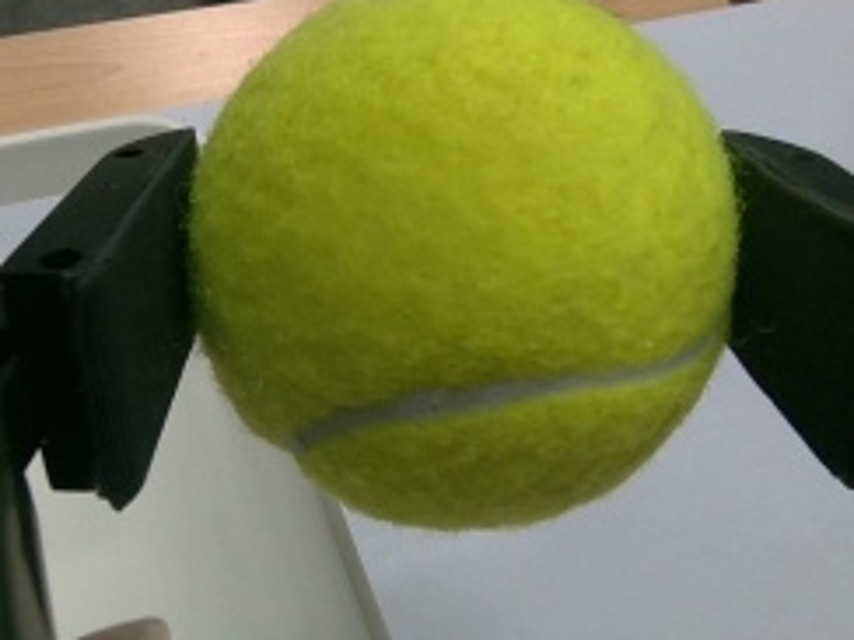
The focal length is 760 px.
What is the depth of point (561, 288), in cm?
7.6
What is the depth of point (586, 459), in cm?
8.3
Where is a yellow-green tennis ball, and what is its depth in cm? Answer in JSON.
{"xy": [463, 222], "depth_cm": 7.6}
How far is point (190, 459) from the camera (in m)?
0.242
